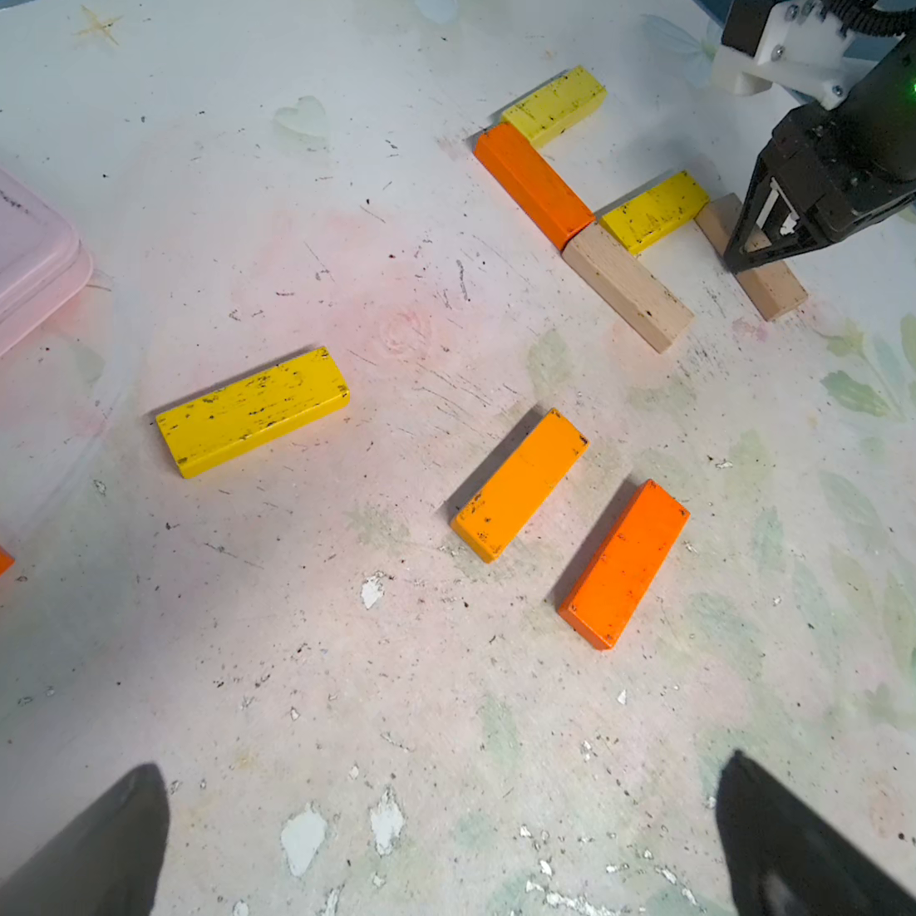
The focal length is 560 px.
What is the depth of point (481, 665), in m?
0.271
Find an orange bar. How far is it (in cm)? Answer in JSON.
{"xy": [506, 152], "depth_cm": 36.1}
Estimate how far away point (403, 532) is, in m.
0.283
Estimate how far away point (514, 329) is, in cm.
33.7
